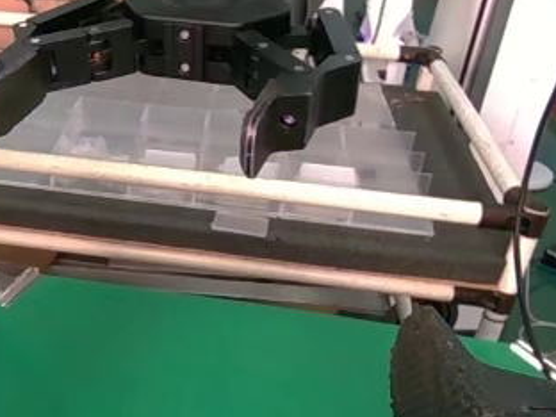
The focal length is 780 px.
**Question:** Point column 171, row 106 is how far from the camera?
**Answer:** about 52.8 in

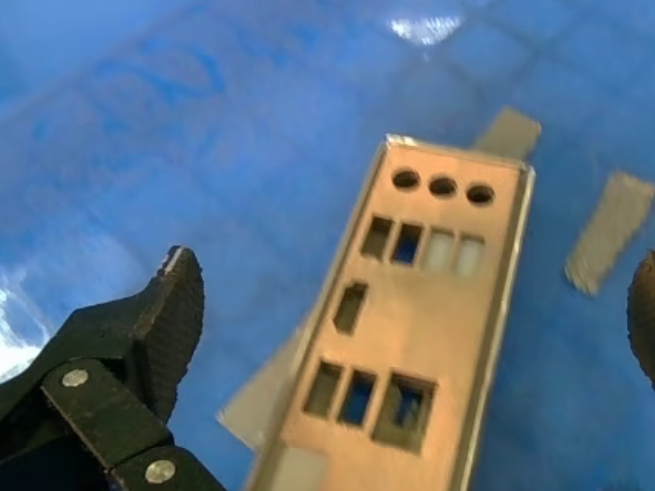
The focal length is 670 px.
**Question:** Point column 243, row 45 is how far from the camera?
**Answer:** about 10.6 in

